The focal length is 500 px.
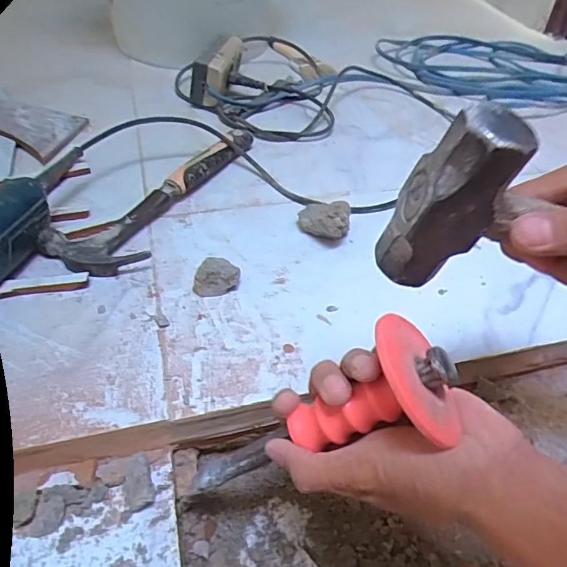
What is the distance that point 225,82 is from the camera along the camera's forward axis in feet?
2.29

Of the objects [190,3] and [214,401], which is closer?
[214,401]

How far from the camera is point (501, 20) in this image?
132.4 centimetres

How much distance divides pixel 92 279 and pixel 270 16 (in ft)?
2.35

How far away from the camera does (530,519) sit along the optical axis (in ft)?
0.79

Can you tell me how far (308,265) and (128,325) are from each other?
183 mm

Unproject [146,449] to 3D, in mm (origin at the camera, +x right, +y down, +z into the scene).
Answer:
(-106, 128, 385)

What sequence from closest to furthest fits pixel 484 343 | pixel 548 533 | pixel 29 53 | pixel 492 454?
pixel 548 533 → pixel 492 454 → pixel 484 343 → pixel 29 53

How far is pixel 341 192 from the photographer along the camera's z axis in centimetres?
59.4

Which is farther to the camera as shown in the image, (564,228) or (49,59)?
(49,59)

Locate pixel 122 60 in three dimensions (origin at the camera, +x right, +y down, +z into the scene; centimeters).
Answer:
(-26.0, -35.9, 80.6)

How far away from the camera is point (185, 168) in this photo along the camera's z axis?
56.3cm

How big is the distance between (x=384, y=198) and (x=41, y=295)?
1.243ft

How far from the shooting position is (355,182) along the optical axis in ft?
1.99

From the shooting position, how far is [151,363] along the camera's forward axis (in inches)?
16.08

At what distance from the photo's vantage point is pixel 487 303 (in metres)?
0.47

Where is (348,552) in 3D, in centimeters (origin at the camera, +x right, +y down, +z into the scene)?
(5.1, 20.9, 38.7)

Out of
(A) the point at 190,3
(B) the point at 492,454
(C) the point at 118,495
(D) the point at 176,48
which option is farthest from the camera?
(D) the point at 176,48

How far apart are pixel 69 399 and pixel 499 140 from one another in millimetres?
339

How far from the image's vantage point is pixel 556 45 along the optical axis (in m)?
1.03

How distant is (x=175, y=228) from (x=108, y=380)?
19.4 centimetres

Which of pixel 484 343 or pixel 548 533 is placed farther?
pixel 484 343

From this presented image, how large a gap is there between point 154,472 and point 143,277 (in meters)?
0.18
